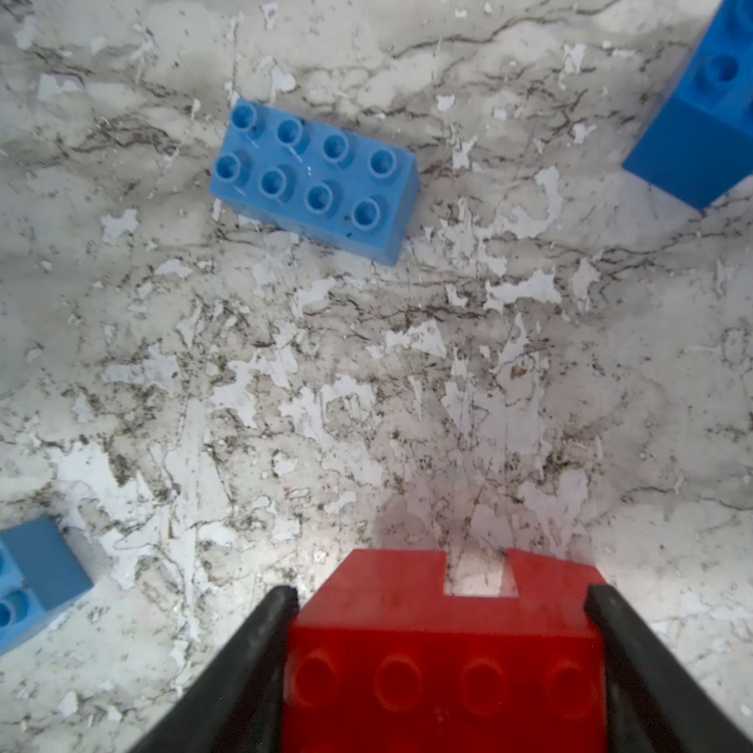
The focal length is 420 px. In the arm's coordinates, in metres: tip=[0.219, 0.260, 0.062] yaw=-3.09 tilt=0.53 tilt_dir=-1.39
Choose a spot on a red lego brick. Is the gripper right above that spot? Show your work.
Red lego brick: at (459, 686)
Spot straight below the gripper: (434, 615)
Gap right in the picture: about 0.006 m
Gap up in the picture: about -0.002 m
Picture right, in the arm's axes = (cos(yaw), sin(yaw)) = (cos(-3.09), sin(-3.09)) = (-0.999, -0.052)
Picture up, in the arm's axes = (-sin(yaw), cos(yaw)) = (0.052, -0.999)
Move = gap right * picture right + gap up * picture up = 0.006 * (-0.999, -0.052) + (-0.002) * (0.052, -0.999) = (-0.006, 0.002) m
New position = tip + move = (0.219, 0.260) + (-0.006, 0.002) = (0.213, 0.262) m
Length of the move = sqrt((-0.006)^2 + 0.002^2) = 0.006 m
Lined up (within 0.02 m)? 0.006 < 0.02, so yes
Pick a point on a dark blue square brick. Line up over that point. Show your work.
Dark blue square brick: at (740, 90)
Spot straight below the gripper: (434, 615)
Gap right in the picture: about 0.079 m
Gap up in the picture: about 0.123 m
Picture right, in the arm's axes = (cos(yaw), sin(yaw)) = (cos(-3.09), sin(-3.09)) = (-0.999, -0.052)
Picture up, in the arm's axes = (-sin(yaw), cos(yaw)) = (0.052, -0.999)
Move = gap right * picture right + gap up * picture up = 0.079 * (-0.999, -0.052) + 0.123 * (0.052, -0.999) = (-0.073, -0.127) m
New position = tip + move = (0.219, 0.260) + (-0.073, -0.127) = (0.146, 0.133) m
Length of the move = sqrt((-0.073)^2 + (-0.127)^2) = 0.146 m
Lined up before moving (within 0.02 m)? 0.146 >= 0.02, so no
